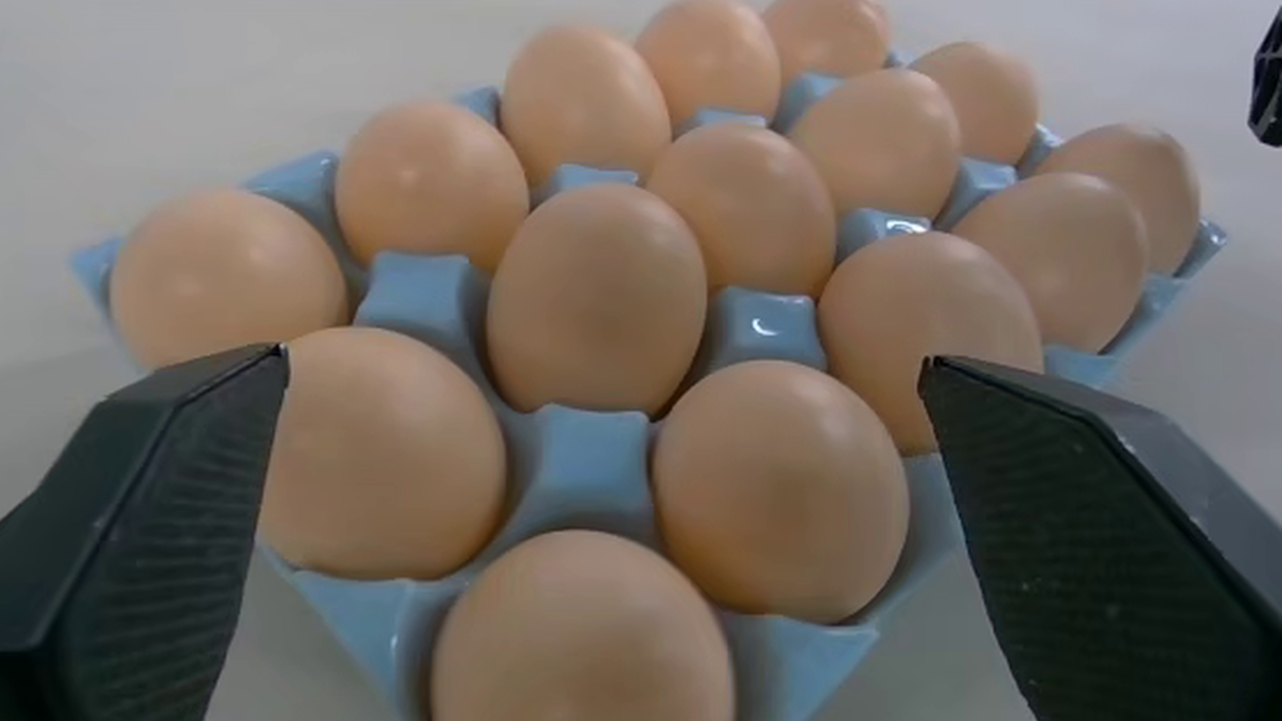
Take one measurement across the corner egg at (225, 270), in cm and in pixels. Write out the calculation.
Actual size ≈ 3.7 cm
Edge pixels: (109, 295), (328, 249)
Size in the image = √((328 - 109)² + (295 - 249)²) = 224 px
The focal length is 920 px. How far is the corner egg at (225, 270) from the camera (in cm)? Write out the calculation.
Distance from the camera = focal length × actual size / size in the image = 920 × 3.7 / 224 = 15.2 cm
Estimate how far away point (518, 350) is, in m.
0.154
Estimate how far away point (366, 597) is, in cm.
12.4
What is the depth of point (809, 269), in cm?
17.5
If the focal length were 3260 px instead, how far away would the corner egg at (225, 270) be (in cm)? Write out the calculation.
Distance from the camera = focal length × actual size / size in the image = 3260 × 3.7 / 224 = 53.8 cm
